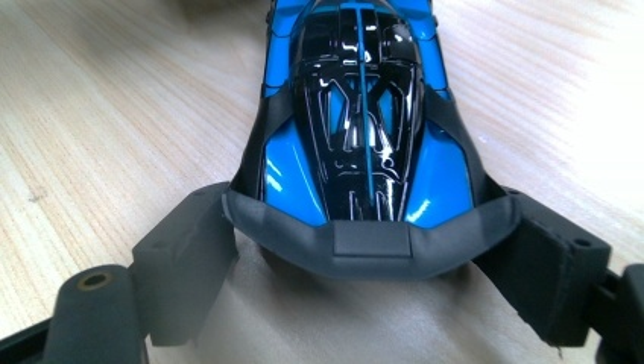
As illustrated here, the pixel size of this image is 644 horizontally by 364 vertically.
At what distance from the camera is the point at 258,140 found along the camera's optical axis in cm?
8.2

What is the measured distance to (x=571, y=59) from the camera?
0.15 metres

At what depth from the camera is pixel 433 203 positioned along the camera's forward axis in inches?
2.87

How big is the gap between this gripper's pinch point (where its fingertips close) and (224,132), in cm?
5.5

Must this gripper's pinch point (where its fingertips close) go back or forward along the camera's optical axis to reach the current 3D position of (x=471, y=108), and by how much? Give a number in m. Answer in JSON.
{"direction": "forward", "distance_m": 0.023}

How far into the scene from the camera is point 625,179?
0.12 m

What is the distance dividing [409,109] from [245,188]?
1.81 inches

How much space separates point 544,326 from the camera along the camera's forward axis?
0.213 ft

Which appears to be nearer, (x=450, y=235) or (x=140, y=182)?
(x=450, y=235)

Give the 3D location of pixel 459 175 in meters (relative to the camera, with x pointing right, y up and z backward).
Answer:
(0.032, 0.001, -0.076)

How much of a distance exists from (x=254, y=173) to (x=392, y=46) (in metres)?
0.05

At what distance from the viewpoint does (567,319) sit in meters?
0.06

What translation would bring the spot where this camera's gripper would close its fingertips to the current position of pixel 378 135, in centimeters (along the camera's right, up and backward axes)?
(0.5, 1.8, 3.2)

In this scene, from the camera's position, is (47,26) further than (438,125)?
Yes

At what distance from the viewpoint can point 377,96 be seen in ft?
0.28

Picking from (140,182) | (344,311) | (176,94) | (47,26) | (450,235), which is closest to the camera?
(450,235)

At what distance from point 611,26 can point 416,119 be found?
0.508ft

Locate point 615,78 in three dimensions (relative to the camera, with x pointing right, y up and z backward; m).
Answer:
(0.130, 0.046, -0.145)

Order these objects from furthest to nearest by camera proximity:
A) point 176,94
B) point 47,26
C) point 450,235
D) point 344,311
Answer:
point 47,26 > point 176,94 > point 344,311 > point 450,235

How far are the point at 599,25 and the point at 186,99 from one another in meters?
0.20

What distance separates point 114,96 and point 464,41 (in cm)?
15.8

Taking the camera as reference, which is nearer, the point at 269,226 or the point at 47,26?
the point at 269,226

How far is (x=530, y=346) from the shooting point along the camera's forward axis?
91mm

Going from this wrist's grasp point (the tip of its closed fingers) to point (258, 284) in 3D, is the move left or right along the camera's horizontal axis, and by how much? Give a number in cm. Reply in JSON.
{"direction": "left", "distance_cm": 2.7}

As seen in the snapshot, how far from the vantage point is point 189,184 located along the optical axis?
0.12 m

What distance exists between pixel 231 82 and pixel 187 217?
88mm

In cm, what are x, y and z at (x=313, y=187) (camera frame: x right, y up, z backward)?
(-0.2, -0.1, -7.5)
